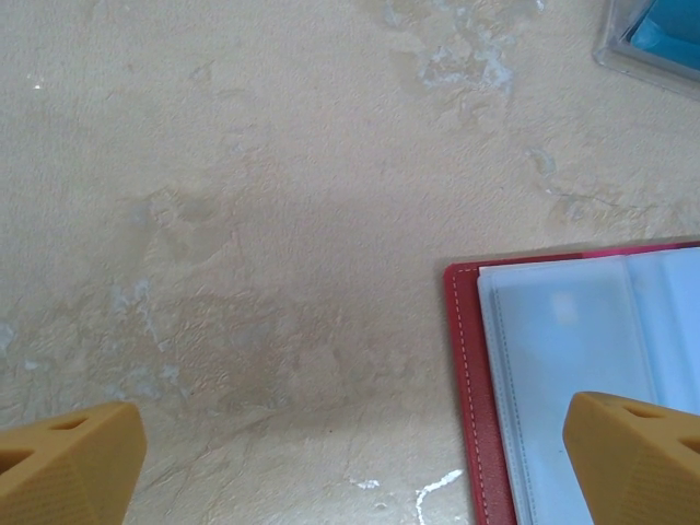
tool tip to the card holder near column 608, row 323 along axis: 0.066 m
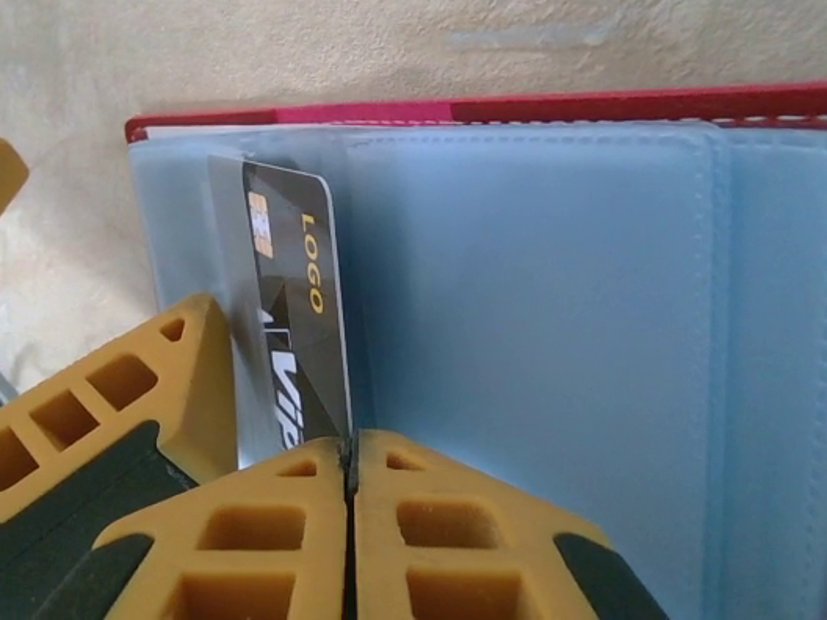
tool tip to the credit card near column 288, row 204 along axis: 0.021 m
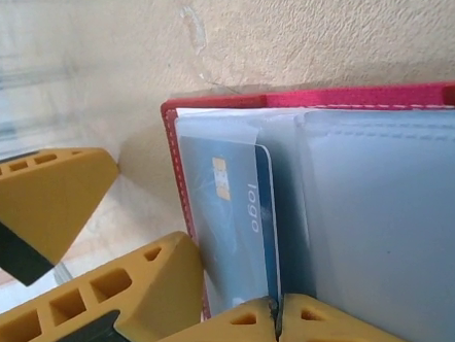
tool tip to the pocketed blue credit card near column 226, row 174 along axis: 0.026 m
